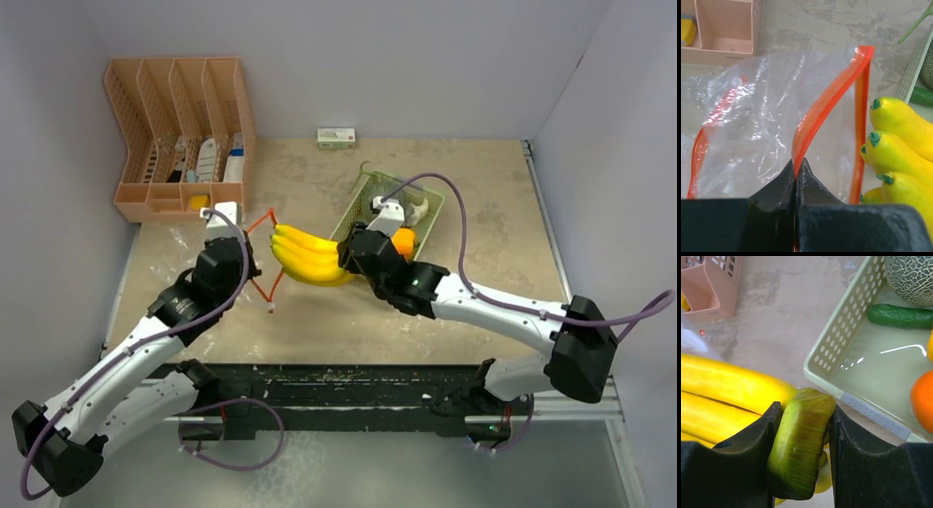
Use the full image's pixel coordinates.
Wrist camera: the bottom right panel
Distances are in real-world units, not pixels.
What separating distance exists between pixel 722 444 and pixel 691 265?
0.503m

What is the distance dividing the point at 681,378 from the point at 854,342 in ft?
0.806

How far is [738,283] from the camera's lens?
0.458 metres

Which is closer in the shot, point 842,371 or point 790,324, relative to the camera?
point 842,371

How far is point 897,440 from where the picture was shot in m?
0.279

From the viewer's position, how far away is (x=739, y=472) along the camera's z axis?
0.052m

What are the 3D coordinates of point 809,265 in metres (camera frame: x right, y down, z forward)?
(0.004, -0.222, 0.393)

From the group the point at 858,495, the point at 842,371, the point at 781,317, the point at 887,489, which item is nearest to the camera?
the point at 887,489

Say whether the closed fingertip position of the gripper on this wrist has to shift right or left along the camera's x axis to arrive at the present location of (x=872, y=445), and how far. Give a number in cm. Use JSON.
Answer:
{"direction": "right", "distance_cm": 2.4}

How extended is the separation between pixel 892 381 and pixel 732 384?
223 millimetres

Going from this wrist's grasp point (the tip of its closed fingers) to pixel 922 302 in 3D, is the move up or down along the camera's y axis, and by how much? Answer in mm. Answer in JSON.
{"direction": "up", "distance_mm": 113}

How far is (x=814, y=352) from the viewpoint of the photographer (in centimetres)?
26.1

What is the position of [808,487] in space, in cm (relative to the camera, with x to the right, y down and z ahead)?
(0.1, 4.8, 9.3)

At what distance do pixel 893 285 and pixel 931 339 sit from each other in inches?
3.18

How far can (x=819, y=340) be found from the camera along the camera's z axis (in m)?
0.259

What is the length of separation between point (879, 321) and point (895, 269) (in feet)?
0.255

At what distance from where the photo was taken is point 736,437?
84 millimetres

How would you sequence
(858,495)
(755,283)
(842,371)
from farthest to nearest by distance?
(755,283)
(842,371)
(858,495)

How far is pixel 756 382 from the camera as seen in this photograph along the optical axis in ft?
0.547

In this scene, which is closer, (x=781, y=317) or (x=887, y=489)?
(x=887, y=489)

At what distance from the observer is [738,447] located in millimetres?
70

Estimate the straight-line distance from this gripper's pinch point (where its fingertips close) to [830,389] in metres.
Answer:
0.098

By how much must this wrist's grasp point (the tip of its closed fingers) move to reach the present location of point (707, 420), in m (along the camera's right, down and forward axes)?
(-0.076, 0.012, 0.009)

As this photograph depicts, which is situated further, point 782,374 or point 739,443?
point 782,374

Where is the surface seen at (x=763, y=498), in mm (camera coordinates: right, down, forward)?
(-17, 45, 78)

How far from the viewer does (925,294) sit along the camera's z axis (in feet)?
0.747
